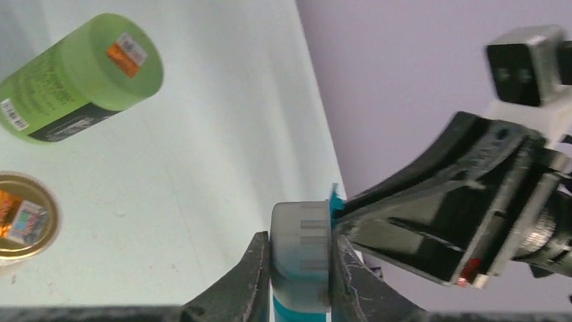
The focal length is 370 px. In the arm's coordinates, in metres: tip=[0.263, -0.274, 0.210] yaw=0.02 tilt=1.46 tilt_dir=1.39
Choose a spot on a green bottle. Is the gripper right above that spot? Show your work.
Green bottle: at (97, 72)
Where the gripper would land: (41, 297)
Gap right in the picture ≈ -0.055 m (as if seen from straight overhead; perspective puts the point's pixel right of the landing spot)
Gap up in the picture ≈ 0.098 m
Picture right, in the arm's axes = (cos(yaw), sin(yaw)) = (cos(0.02), sin(0.02)) = (1.000, 0.020)
Picture up, in the arm's axes = (-sin(yaw), cos(yaw)) = (-0.020, 1.000)
Move = gap right × picture right + gap up × picture up = -0.055 × (1.000, 0.020) + 0.098 × (-0.020, 1.000) = (-0.057, 0.097) m
Target = tip + move = (0.263, -0.274) + (-0.057, 0.097) = (0.206, -0.177) m
Distance to move = √((-0.057)² + 0.097²) = 0.113 m
Lined up (within 0.02 m)? 0.113 ≥ 0.02, so no
